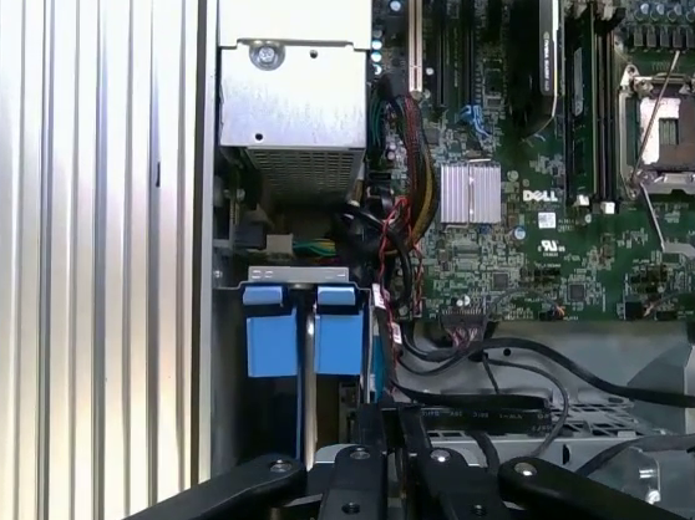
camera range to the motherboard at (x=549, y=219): 364 mm
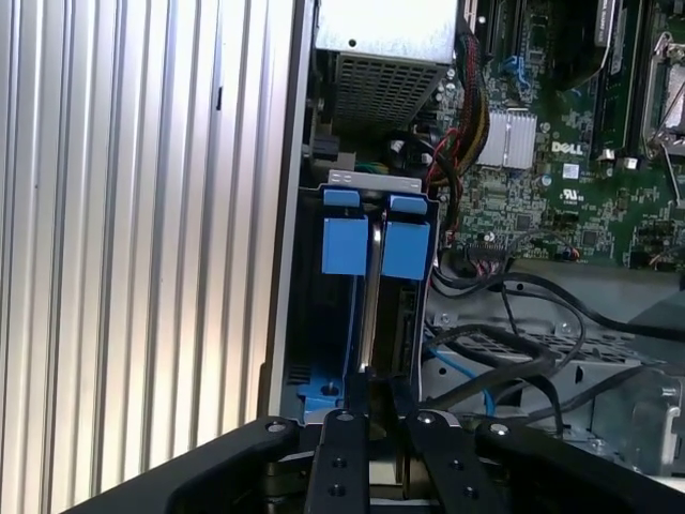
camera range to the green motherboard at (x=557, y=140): 341 mm
